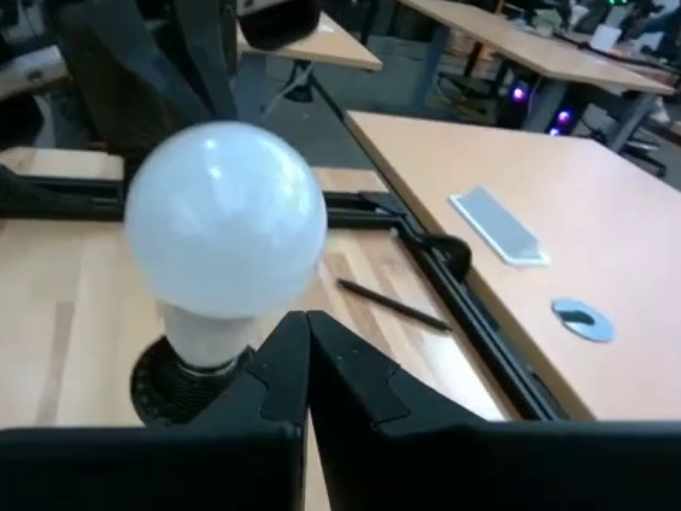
What's the depth to the white lightbulb at (224, 206)? Roughly is fine.
Approximately 5 inches

Jaw opening for the white lightbulb at (224, 206)? Roughly is fine.
Approximately 2 inches

